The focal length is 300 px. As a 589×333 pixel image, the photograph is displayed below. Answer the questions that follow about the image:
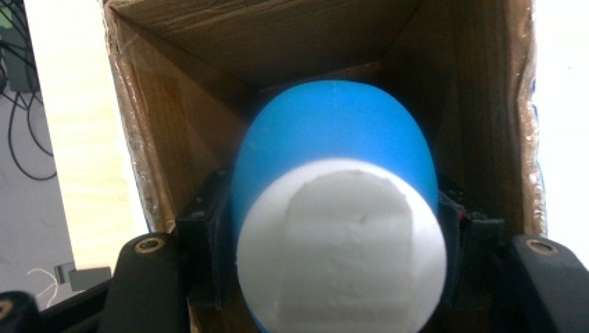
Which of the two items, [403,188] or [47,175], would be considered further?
[47,175]

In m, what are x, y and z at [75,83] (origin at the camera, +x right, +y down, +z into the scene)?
(-0.207, -0.079, 0.283)

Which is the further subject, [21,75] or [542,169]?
[21,75]

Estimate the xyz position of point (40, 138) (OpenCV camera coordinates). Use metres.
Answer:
(-0.882, -0.100, 1.038)

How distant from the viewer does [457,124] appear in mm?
96

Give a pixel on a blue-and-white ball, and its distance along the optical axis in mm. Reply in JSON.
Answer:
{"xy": [338, 208], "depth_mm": 59}

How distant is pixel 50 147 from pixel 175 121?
1.234 m

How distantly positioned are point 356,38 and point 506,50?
0.296 feet

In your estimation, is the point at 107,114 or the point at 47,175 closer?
the point at 107,114

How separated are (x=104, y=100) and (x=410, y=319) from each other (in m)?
0.312

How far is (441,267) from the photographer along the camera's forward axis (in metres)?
0.062

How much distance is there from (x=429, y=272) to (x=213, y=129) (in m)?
0.100

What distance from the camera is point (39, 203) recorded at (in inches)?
41.90

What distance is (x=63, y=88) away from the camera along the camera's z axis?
0.285m

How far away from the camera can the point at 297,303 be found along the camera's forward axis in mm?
60

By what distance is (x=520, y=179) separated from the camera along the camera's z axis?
72 mm

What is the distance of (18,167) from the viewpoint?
1061 millimetres

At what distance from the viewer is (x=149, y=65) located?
0.294 ft
